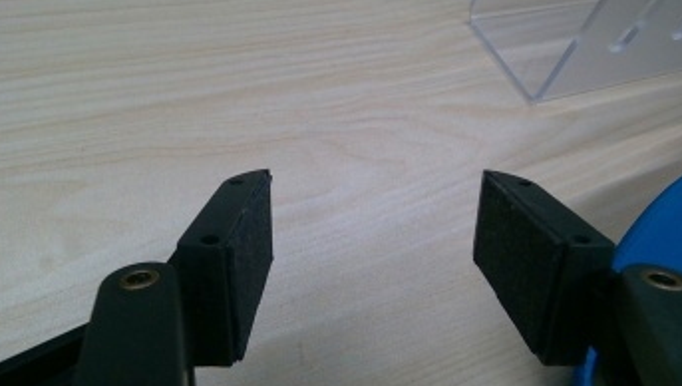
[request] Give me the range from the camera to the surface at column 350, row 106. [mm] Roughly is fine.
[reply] 189 millimeters.
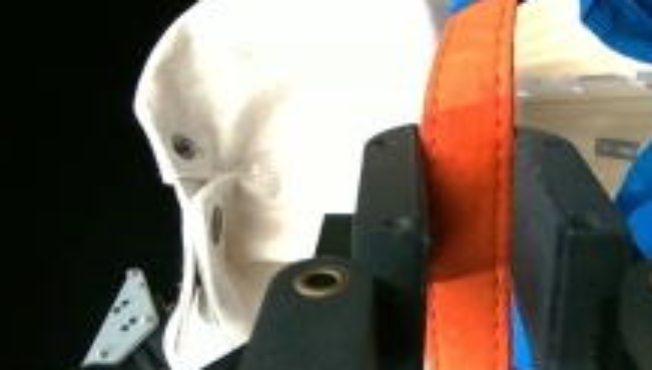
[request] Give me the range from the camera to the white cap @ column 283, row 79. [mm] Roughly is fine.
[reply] 236 millimeters.
